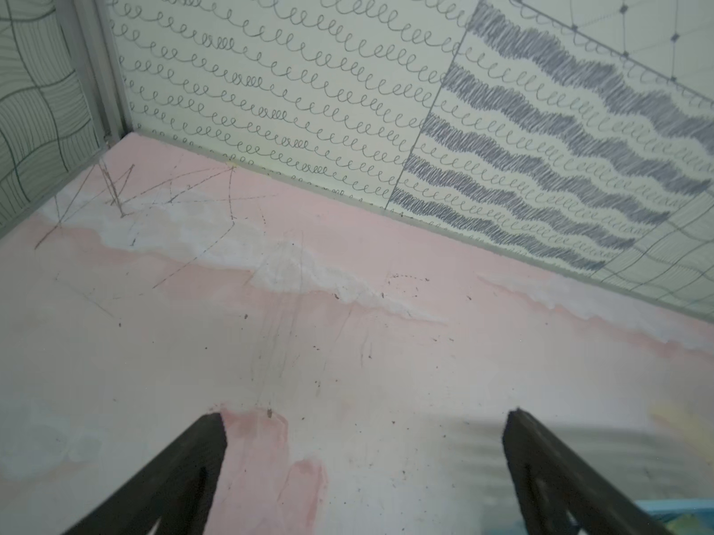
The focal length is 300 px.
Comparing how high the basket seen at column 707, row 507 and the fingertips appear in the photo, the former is lower.
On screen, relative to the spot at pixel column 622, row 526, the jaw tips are higher.
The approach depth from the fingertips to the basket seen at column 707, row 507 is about 6 cm.
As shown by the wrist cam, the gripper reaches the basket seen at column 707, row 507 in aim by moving down.
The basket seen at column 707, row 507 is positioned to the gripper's right.
